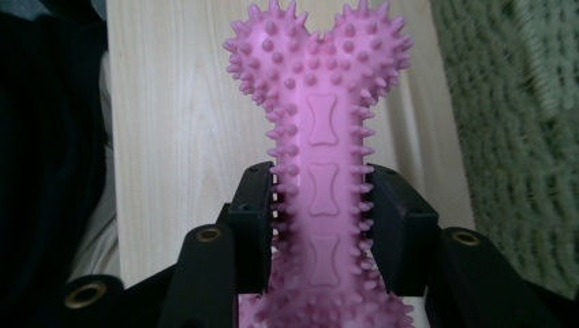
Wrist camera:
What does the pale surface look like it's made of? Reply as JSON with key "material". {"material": "light wood"}
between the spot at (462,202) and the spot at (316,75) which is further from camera The spot at (462,202), by depth.
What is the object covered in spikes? It is a pink bone-shaped toy.
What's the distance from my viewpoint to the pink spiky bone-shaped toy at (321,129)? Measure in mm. Estimated at 74 mm.
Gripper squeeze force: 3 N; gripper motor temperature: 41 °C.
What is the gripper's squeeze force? The gripper's squeeze force is 3 N.
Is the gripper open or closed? Partly open, around an object
